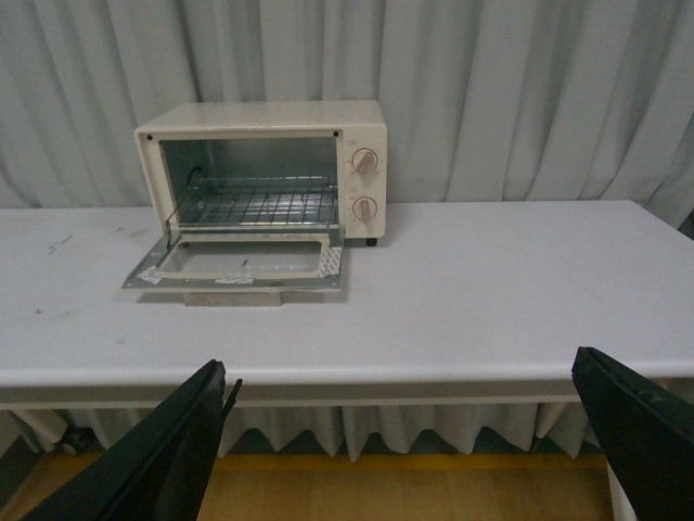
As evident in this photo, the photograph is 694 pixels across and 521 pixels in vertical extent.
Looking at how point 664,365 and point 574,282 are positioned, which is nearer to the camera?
point 664,365

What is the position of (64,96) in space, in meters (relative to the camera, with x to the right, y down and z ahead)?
(-0.484, -0.290, 0.730)

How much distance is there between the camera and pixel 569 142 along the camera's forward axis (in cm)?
76.1

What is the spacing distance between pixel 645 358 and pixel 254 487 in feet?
2.948

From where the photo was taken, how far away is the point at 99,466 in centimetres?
7.0

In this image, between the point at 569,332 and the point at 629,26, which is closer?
the point at 569,332

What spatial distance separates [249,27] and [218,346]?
0.501 m

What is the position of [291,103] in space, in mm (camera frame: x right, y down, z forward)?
(-95, -273, 725)

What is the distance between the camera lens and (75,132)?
77.3cm

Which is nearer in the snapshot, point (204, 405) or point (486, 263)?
point (204, 405)

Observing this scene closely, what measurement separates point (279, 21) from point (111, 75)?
0.305 metres

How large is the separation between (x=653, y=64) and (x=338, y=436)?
97.3cm

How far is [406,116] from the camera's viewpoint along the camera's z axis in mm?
733

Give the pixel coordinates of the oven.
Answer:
(261, 114)

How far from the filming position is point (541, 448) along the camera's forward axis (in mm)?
1103

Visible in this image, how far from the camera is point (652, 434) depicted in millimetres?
77

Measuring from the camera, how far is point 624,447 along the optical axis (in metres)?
0.085

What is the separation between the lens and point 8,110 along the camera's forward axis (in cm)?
75.1
